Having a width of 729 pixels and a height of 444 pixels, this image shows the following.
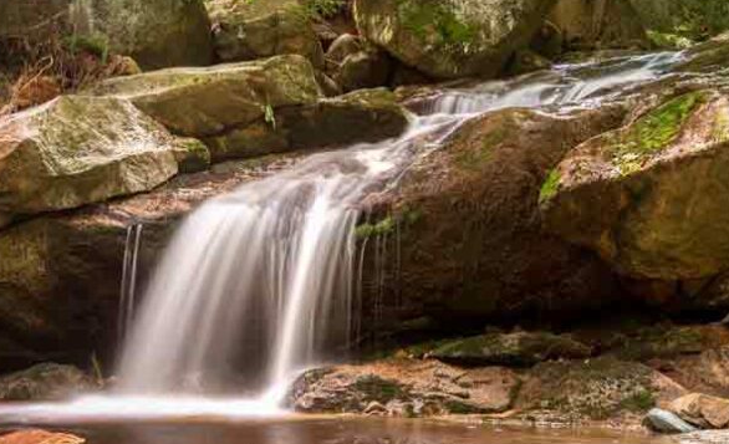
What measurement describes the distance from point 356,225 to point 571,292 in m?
2.59

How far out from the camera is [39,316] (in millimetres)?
10727

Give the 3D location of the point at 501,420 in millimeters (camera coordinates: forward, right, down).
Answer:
(8140, 1334, 1945)

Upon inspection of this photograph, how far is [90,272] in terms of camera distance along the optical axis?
1037 cm

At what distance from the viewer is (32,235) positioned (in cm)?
1023

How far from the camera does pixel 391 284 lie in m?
9.77

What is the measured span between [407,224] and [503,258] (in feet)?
3.76

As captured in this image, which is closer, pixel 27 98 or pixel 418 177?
pixel 418 177

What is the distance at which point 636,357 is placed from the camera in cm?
913

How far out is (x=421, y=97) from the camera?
14044 millimetres

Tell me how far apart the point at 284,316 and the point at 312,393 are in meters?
1.35

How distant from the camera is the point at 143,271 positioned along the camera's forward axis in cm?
1031

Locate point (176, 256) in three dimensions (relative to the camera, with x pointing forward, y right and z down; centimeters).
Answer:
(1031, -234, 44)

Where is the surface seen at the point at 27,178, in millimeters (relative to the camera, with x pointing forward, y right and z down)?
(9818, -3991, -512)

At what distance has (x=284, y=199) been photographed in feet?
34.8

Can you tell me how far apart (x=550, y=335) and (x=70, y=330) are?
6196mm

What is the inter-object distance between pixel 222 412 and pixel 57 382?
9.64ft

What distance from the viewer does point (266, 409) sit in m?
9.06

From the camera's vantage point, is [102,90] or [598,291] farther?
[102,90]

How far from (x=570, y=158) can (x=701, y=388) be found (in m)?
2.62

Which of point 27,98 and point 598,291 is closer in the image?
point 598,291
